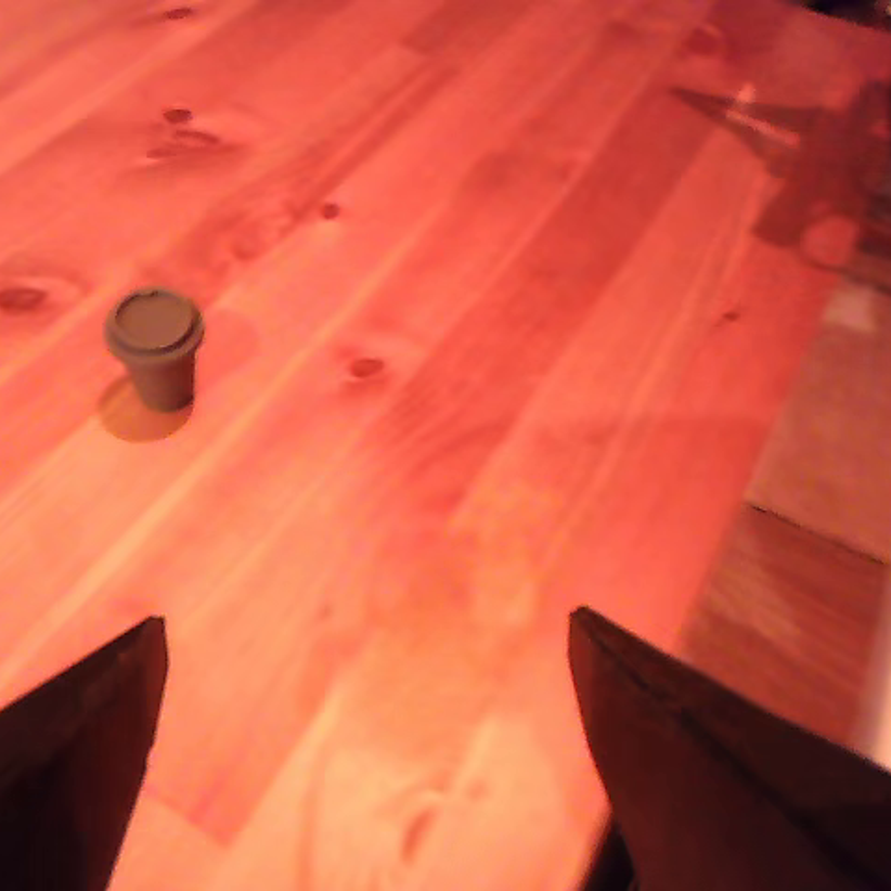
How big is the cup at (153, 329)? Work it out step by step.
Actual size: about 4.3 cm
Opposite edges: (142, 400), (160, 290)
Apparent size = sqrt((160 - 142)^2 + (400 - 290)^2) = 111 px
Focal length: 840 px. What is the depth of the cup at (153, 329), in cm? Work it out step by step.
Depth = focal length * actual size / apparent size = 840 * 4.3 / 111 = 32.5 cm
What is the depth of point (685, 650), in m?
0.281
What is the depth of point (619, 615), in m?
0.287
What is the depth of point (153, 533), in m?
0.298
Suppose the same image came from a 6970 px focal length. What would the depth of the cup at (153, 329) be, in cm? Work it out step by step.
Depth = focal length * actual size / apparent size = 6970 * 4.3 / 111 = 270.0 cm
